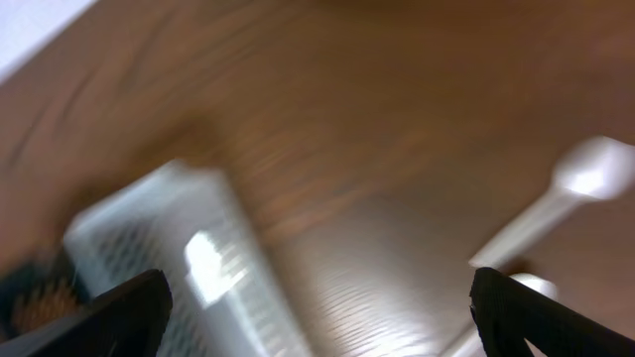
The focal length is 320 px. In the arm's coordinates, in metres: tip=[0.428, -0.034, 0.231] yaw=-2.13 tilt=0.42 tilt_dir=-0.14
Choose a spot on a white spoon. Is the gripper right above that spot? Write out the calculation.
White spoon: pixel (593, 174)
Where the gripper would land: (357, 200)
Offset right in the image: about 0.215 m
Offset up in the image: about 0.030 m
Image right, in the arm's axes = (cos(yaw), sin(yaw)) = (cos(-2.13), sin(-2.13)) = (-0.531, -0.848)
Image up, in the arm's axes = (-sin(yaw), cos(yaw)) = (0.848, -0.531)
Move = offset right * image right + offset up * image up = 0.215 * (-0.531, -0.848) + 0.030 * (0.848, -0.531) = (-0.089, -0.198) m
Target = tip + move = (0.428, -0.034) + (-0.089, -0.198) = (0.339, -0.232) m
Length of the move = sqrt((-0.089)^2 + (-0.198)^2) = 0.217 m
Lined up (within 0.02 m)? 0.217 >= 0.02, so no
